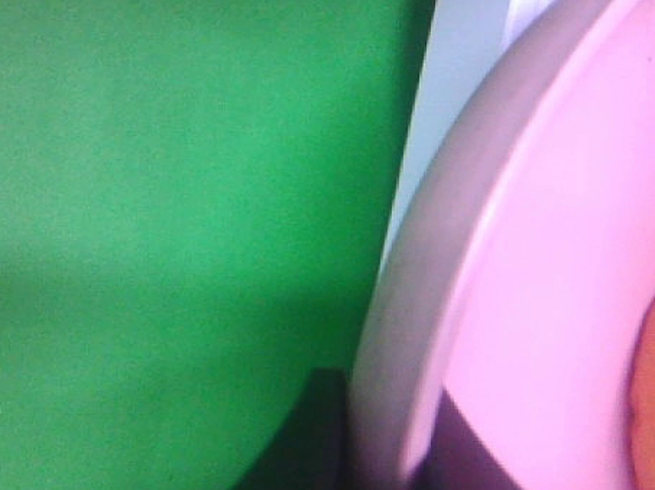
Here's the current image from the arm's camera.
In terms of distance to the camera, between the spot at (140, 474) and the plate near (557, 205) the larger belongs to the spot at (140, 474).
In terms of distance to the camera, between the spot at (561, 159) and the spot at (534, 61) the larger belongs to the spot at (561, 159).
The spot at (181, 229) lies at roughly eighteen centimetres from the camera.
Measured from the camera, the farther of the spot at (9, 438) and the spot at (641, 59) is the spot at (9, 438).
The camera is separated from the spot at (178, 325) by eighteen centimetres.
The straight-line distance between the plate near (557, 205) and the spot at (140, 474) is twelve centimetres.
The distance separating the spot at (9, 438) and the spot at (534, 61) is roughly fourteen centimetres.
